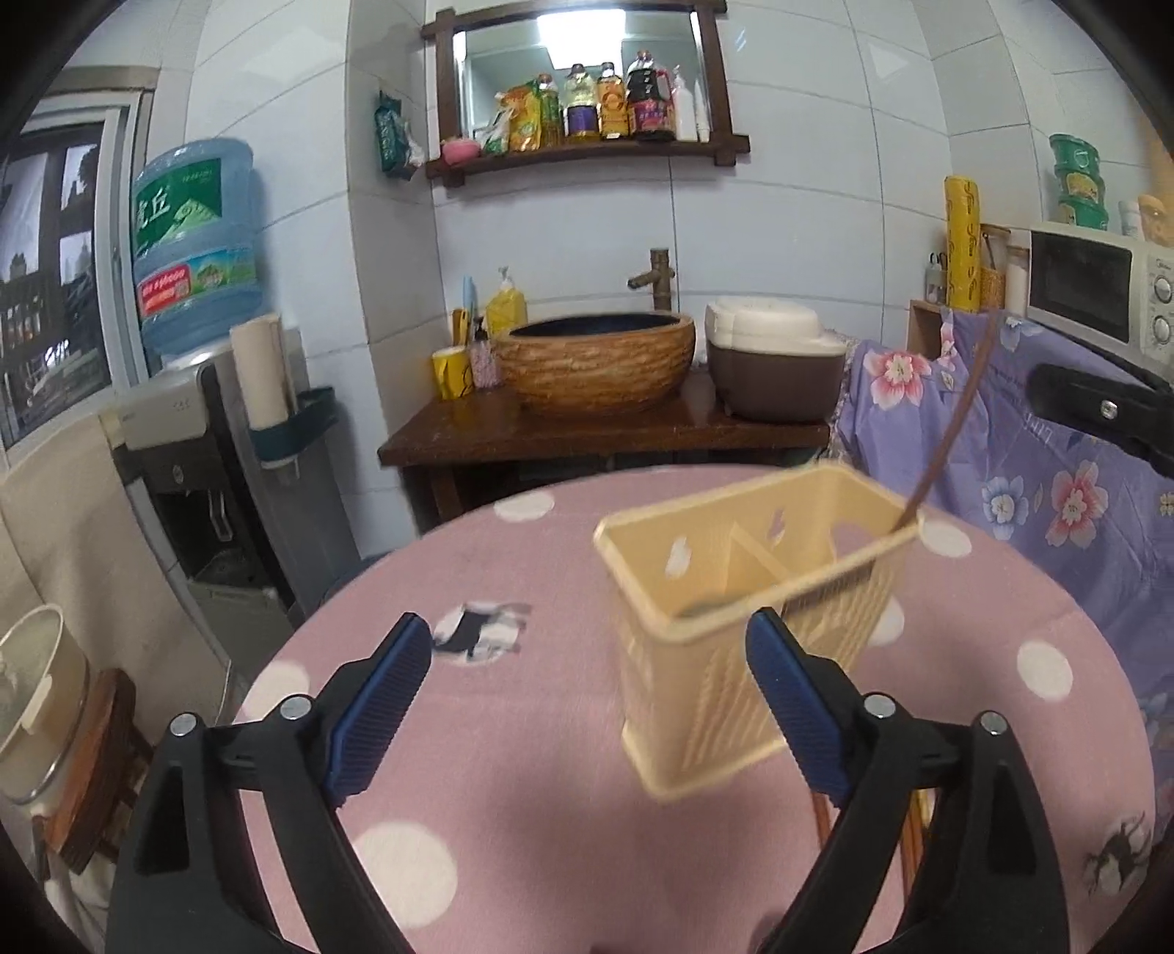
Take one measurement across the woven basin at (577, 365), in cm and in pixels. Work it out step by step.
Physical span: about 33.1 cm
Edge pixels: (501, 369), (691, 359)
Span in the image = sqrt((691 - 501)^2 + (369 - 359)^2) = 190 px
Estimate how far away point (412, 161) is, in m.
0.657
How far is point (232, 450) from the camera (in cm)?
53.8
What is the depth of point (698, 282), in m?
0.985
